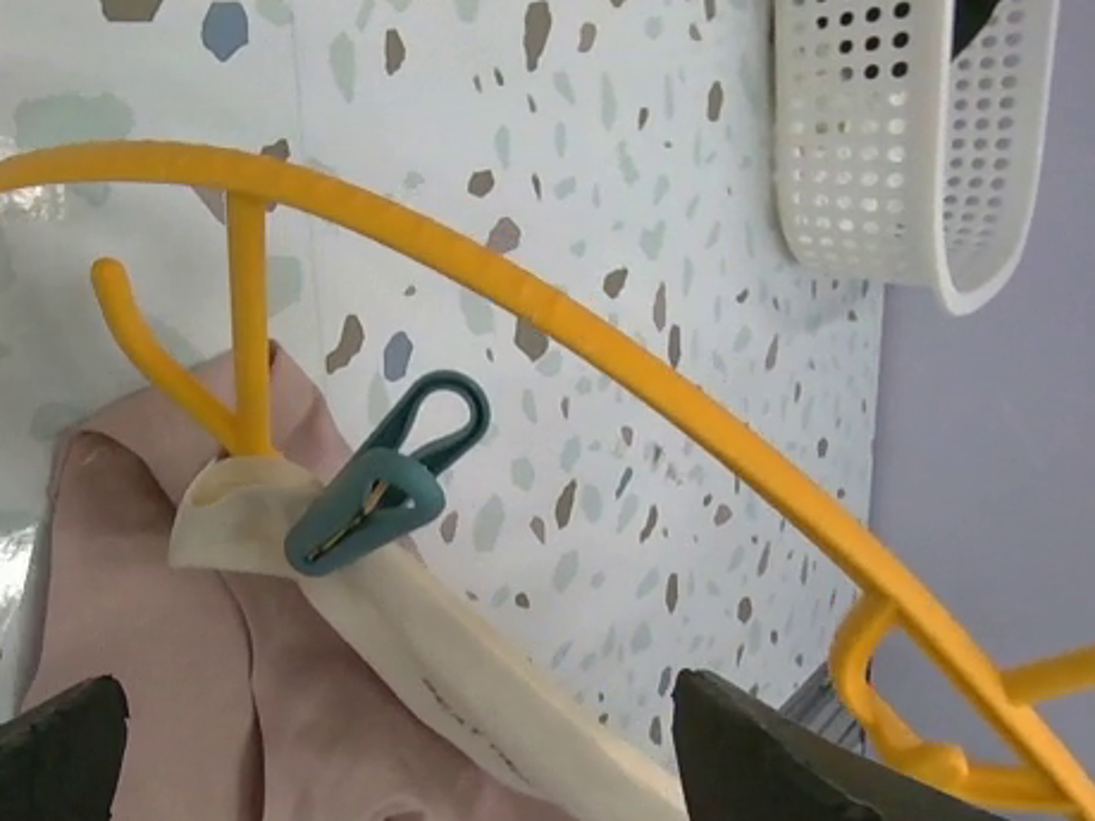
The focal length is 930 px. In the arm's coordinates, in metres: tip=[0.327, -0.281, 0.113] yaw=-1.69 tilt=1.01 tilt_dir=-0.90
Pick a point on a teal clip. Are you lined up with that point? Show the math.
Teal clip: at (380, 497)
Going straight down, the gripper lands at: (78, 579)
Gap right in the picture ≈ 0.024 m
Gap up in the picture ≈ 0.025 m
Picture right, in the arm's axes = (cos(yaw), sin(yaw)) = (cos(-1.69), sin(-1.69)) = (-0.119, -0.993)
Picture up, in the arm's axes = (-sin(yaw), cos(yaw)) = (0.993, -0.119)
Move = gap right × picture right + gap up × picture up = 0.024 × (-0.119, -0.993) + 0.025 × (0.993, -0.119) = (0.022, -0.027) m
New position = tip + move = (0.327, -0.281) + (0.022, -0.027) = (0.349, -0.308) m
Length of the move = √(0.022² + (-0.027)²) = 0.035 m
Lined up (within 0.02 m)? 0.035 ≥ 0.02, so no
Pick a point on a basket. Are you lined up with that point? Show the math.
Basket: at (905, 146)
Going straight down, the gripper lands at: (78, 579)
Gap right in the picture ≈ 0.362 m
Gap up in the picture ≈ 0.145 m
Picture right, in the arm's axes = (cos(yaw), sin(yaw)) = (cos(-1.69), sin(-1.69)) = (-0.119, -0.993)
Picture up, in the arm's axes = (-sin(yaw), cos(yaw)) = (0.993, -0.119)
Move = gap right × picture right + gap up × picture up = 0.362 × (-0.119, -0.993) + 0.145 × (0.993, -0.119) = (0.101, -0.377) m
New position = tip + move = (0.327, -0.281) + (0.101, -0.377) = (0.428, -0.658) m
Length of the move = √(0.101² + (-0.377)²) = 0.390 m
Lined up (within 0.02 m)? 0.390 ≥ 0.02, so no
